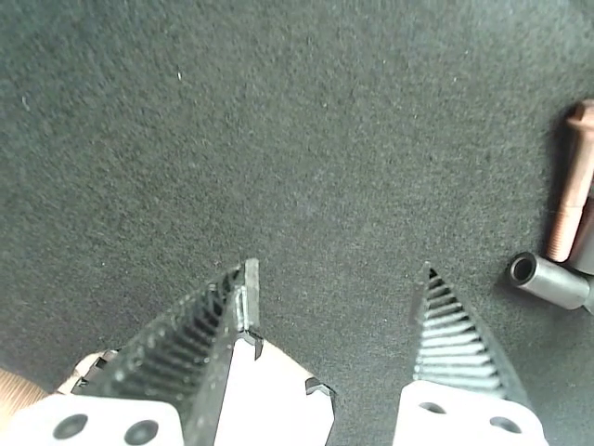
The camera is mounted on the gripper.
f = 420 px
> Distance of pixel <110, 89> from the lens?
about 195 millimetres
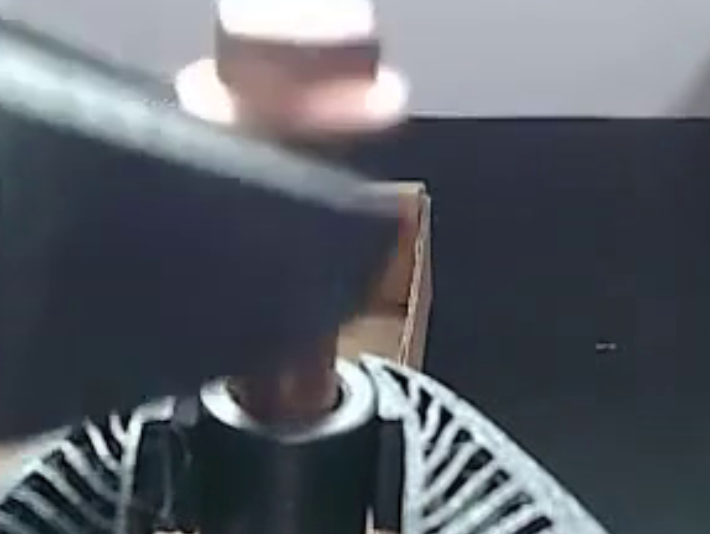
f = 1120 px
> Distance of pixel <416, 213> from the lens?
about 353 millimetres
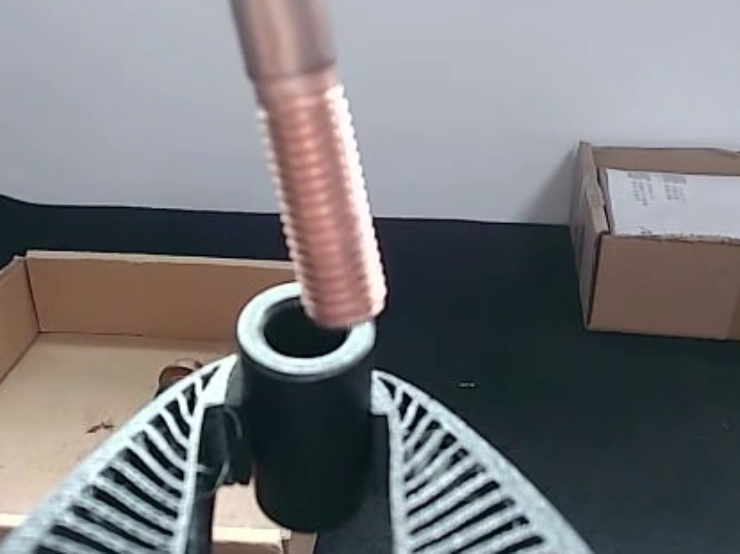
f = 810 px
> Distance of pixel <708, 95> from the lens?
about 433 millimetres
